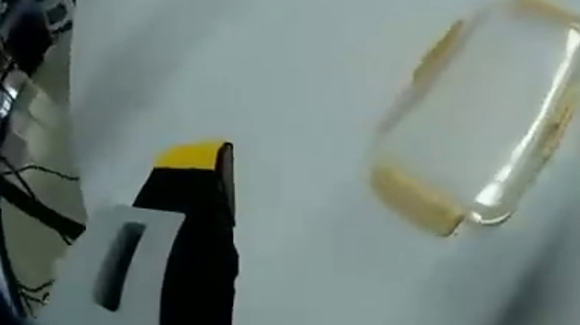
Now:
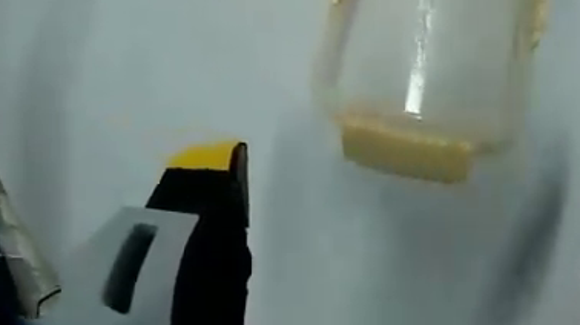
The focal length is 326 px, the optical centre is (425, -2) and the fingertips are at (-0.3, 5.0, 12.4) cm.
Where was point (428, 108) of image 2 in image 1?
[443, 174]
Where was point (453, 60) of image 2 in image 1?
[477, 149]
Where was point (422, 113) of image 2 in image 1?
[436, 177]
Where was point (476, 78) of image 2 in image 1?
[490, 161]
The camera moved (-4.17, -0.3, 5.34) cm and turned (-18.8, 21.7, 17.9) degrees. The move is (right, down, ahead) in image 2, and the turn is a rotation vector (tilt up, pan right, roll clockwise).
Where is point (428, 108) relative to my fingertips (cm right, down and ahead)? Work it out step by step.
Match in image 1: (443, 174)
Lens distortion: too large to triangulate
Depth by eye: about 16.0 cm
Right of the camera: about 0.2 cm
Down from the camera: about 5.6 cm
From the fingertips = (right, down, depth) - fingertips = (0.2, 5.6, 16.0) - (-0.3, 5.0, 12.4) = (0.5, 0.6, 3.6) cm
Between the fingers? no
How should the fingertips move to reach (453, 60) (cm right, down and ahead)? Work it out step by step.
Match in image 1: (477, 149)
Lens distortion: too large to triangulate
Depth by eye: about 17.1 cm
Right of the camera = (x - centre x) * depth / focal length = (453 - 425) * 17.1 / 326 = 1.5 cm
Down from the camera = (y - centre y) * depth / focal length = (60 - (-2)) * 17.1 / 326 = 3.3 cm
From the fingertips = (right, down, depth) - fingertips = (1.5, 3.3, 17.1) - (-0.3, 5.0, 12.4) = (1.8, -1.7, 4.7) cm
Between the fingers? no
